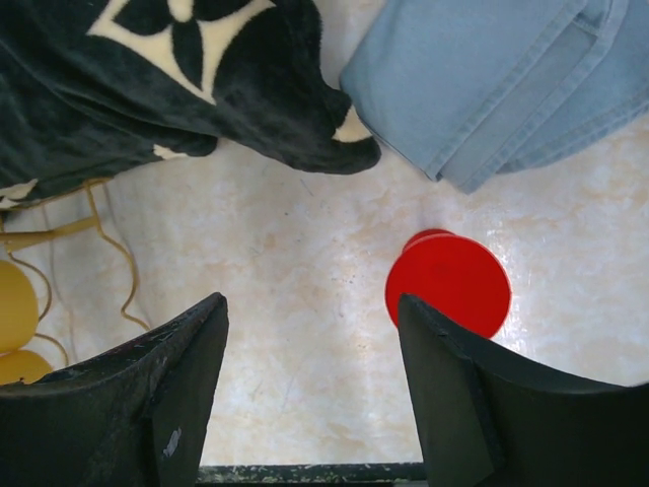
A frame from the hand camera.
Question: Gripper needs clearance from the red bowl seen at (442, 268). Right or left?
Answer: left

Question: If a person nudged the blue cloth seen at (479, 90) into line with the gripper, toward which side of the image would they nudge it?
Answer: left

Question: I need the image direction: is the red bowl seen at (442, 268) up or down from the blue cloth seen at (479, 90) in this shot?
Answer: down

